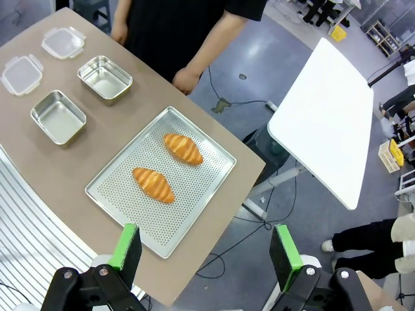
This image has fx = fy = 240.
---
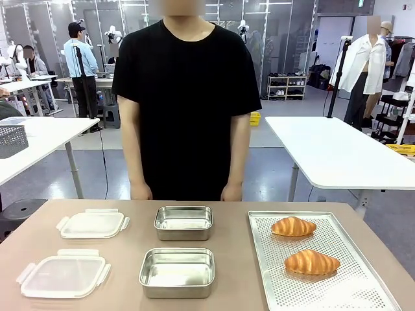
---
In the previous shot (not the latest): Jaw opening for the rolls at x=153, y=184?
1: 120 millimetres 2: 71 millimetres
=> 2
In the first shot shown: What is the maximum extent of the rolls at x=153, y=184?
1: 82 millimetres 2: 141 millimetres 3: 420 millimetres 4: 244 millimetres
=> 2
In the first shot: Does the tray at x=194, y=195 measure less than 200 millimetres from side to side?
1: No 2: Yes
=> 1
